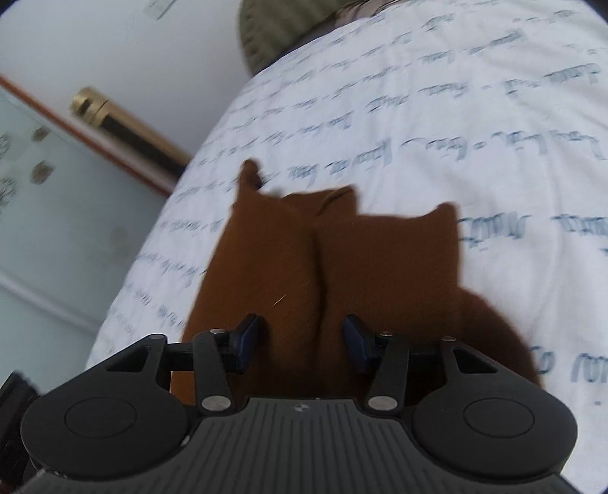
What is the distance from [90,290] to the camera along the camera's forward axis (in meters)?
0.793

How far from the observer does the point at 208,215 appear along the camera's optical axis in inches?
14.53

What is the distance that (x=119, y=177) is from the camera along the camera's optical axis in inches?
44.38

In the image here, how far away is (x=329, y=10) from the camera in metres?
0.734

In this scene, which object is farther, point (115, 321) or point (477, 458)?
point (115, 321)

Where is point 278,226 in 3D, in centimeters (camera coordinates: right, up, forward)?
(-1.4, 1.8, 18.0)

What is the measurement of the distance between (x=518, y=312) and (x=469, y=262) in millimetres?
38

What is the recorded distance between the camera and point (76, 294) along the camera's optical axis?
73.6cm

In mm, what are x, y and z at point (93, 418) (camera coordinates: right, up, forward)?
(-45, -36, 41)

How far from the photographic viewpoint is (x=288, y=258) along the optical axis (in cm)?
16.0

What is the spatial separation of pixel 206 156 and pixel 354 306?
45.7cm

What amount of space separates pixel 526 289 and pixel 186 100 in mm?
1258

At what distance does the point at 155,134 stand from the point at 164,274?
80.8 cm

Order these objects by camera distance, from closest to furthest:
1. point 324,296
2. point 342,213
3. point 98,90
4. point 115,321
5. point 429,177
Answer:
point 324,296 → point 429,177 → point 342,213 → point 115,321 → point 98,90

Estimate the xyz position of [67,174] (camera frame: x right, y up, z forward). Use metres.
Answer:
(-1.006, 0.342, 0.873)

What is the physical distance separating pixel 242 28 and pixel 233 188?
85.6 centimetres

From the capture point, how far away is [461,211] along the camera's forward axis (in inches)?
5.55

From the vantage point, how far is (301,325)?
0.439ft

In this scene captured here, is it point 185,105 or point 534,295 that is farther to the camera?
point 185,105

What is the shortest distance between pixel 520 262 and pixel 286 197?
0.634ft

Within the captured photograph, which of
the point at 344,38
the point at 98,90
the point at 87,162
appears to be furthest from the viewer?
the point at 87,162

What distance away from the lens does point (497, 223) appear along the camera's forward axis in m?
0.123

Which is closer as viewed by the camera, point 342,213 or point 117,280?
point 342,213
